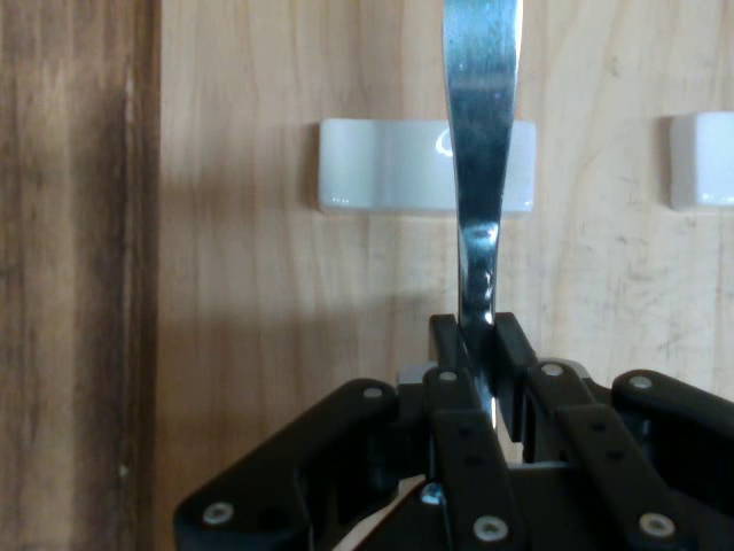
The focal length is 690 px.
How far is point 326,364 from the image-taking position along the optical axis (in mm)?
246

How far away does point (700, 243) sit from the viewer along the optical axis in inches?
9.52

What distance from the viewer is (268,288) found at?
0.811ft

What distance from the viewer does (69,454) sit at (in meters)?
0.144

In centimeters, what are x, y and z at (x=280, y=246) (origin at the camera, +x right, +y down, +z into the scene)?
(-3.1, -1.0, 24.7)

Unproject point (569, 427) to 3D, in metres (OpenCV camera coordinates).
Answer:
(0.035, 0.026, 0.120)

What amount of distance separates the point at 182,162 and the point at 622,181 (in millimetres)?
155

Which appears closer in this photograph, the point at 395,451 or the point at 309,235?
the point at 395,451

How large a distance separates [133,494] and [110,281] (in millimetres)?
45

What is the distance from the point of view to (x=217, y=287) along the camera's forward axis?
24.8 cm

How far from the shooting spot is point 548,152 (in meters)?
0.245

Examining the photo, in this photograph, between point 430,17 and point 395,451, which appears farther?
point 430,17

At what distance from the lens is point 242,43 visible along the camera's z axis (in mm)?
248

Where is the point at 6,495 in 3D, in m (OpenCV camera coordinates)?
(-0.074, 0.045, 0.144)

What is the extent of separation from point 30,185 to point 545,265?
166mm

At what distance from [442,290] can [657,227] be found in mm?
77

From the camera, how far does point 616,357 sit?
243mm

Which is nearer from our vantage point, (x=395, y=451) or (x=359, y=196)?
(x=395, y=451)

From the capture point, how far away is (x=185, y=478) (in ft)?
0.814

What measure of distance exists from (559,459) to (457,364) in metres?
0.043

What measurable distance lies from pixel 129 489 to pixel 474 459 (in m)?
0.078
